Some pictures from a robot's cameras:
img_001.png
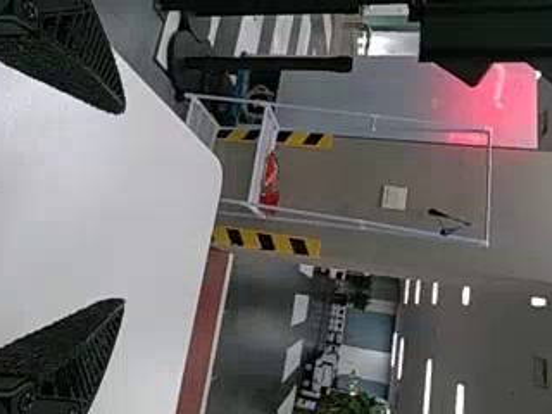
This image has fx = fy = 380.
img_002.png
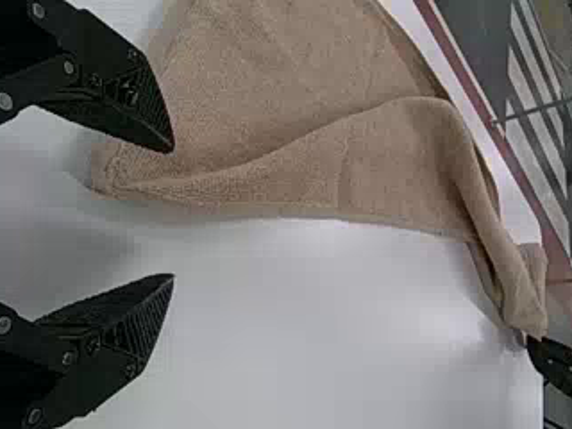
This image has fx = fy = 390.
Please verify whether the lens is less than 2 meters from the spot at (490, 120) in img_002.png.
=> No.
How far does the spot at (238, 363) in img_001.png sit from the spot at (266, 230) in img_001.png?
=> They're about 2.14 meters apart.
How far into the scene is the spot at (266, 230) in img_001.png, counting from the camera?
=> That's 2.12 meters.
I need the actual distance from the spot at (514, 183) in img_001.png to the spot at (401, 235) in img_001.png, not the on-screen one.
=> Roughly 0.63 meters.
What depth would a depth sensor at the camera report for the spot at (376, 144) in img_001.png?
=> The depth is 2.13 meters.
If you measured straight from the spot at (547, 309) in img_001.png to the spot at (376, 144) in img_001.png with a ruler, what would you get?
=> Somewhere around 2.58 meters.
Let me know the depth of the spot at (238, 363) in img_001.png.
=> Around 3.69 meters.
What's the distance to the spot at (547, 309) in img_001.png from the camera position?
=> Maybe 3.35 meters.
